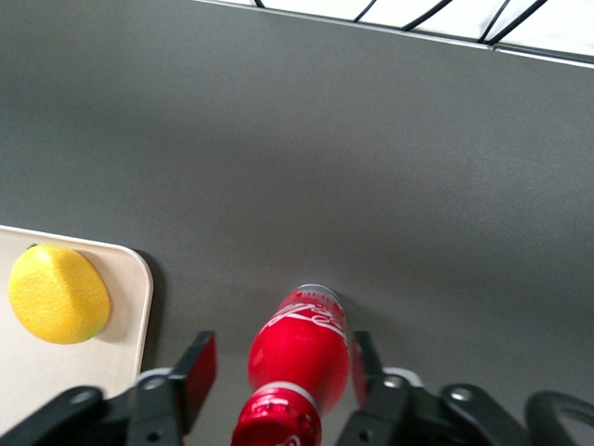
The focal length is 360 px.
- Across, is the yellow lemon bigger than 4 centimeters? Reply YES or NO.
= YES
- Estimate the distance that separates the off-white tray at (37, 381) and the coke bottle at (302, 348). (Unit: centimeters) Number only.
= 28.3
